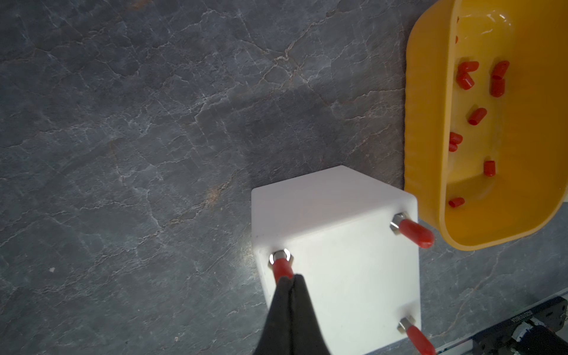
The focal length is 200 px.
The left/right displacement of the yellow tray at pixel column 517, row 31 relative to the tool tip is 25.9 centimetres right.
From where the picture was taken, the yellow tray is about 22.3 centimetres away.
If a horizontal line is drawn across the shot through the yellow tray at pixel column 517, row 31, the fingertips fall below it.
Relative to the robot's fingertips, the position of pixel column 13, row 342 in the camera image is lower.
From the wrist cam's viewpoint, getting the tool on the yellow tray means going up.
